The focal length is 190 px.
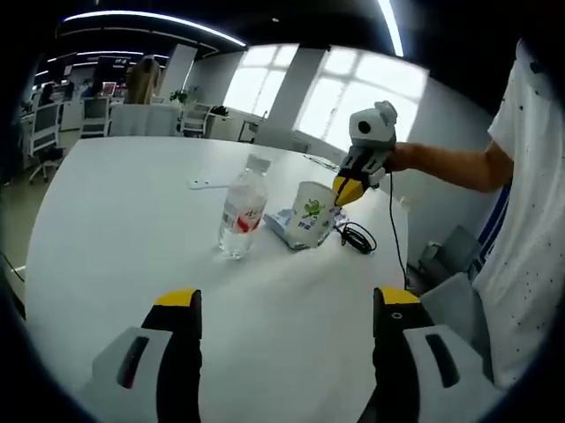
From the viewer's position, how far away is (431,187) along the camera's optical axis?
183.7 centimetres

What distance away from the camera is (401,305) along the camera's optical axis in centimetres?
7.8

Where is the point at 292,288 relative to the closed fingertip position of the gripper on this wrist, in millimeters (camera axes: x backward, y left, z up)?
(-169, -11, -82)

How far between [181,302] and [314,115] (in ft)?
10.367

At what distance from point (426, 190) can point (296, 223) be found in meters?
2.415

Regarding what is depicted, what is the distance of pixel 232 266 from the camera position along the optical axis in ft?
0.944

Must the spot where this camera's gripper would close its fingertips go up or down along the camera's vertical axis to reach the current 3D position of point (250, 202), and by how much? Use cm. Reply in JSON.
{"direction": "up", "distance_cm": 6.1}

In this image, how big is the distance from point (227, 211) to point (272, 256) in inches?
5.22

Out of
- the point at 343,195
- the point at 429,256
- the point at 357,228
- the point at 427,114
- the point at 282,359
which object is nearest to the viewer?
the point at 282,359

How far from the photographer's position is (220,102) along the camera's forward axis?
13.210 feet

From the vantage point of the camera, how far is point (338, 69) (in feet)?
7.615

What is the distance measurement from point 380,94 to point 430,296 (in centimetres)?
276.6

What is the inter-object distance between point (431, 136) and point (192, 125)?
370.9cm

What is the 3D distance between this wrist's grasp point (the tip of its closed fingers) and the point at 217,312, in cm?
14.7

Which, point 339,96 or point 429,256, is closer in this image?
point 429,256

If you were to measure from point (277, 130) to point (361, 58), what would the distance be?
2.048m

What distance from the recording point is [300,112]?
2832mm

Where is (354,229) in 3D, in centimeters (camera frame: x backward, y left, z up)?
(-57.2, -21.6, -6.4)

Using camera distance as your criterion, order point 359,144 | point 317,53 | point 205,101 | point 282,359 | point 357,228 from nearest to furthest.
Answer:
1. point 282,359
2. point 359,144
3. point 357,228
4. point 317,53
5. point 205,101

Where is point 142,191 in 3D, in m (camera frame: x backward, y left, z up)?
(-0.344, 0.348, 0.043)

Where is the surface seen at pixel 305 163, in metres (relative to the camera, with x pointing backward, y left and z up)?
(-1.343, -0.128, 0.343)

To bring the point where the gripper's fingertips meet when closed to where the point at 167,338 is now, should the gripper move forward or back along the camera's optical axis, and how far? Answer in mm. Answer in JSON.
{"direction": "back", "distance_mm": 73}

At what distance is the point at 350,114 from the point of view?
7.902ft

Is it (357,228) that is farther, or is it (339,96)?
(339,96)

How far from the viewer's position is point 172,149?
652 millimetres

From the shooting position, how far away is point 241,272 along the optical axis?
284 mm

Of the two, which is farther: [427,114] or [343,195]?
[427,114]
